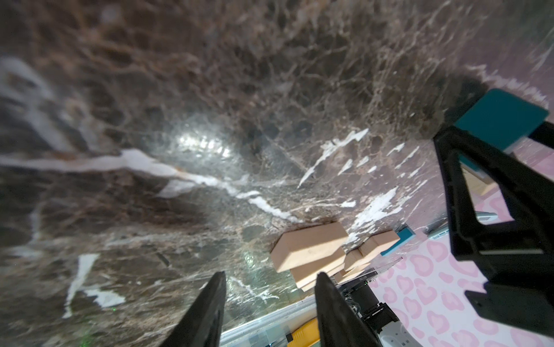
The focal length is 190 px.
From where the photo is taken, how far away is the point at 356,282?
0.539 meters

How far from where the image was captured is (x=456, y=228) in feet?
0.397

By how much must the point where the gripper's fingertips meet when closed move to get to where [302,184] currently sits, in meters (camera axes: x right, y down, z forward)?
(0.017, -0.045, 0.010)

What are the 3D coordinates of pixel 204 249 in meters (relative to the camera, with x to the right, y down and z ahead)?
(-0.037, 0.040, 0.109)

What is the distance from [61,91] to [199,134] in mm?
31

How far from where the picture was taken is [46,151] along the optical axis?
0.048 metres

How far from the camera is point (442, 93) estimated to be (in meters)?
0.102

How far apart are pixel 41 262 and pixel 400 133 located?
17.1 centimetres

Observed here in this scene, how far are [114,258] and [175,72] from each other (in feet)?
0.266

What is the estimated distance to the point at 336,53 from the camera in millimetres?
62

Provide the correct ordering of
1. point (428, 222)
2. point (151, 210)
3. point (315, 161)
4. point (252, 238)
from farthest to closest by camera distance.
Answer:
point (428, 222)
point (252, 238)
point (315, 161)
point (151, 210)

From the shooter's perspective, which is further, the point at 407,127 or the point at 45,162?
the point at 407,127

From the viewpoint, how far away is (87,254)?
76mm

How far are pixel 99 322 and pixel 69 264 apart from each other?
2.71 inches

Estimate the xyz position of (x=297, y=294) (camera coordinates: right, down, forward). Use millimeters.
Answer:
(46, 193, 330)

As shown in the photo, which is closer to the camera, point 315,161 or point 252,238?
point 315,161

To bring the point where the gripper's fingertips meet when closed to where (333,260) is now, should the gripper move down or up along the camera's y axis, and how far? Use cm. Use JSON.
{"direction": "down", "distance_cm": 3.3}

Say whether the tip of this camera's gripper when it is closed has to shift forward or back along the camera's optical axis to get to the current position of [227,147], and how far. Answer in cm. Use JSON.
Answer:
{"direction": "back", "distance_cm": 2.6}

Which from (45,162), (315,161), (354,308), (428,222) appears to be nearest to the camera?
(45,162)

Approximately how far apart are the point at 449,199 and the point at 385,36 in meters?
0.105

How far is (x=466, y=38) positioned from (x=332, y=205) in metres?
0.102

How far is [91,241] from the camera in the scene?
0.238 ft

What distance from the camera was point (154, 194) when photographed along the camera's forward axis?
70 mm

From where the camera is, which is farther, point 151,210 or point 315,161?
point 315,161

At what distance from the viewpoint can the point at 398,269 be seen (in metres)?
0.787

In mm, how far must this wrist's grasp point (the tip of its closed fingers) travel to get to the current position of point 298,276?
119

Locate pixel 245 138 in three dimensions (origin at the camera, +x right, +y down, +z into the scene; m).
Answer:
(-0.009, -0.012, 0.070)
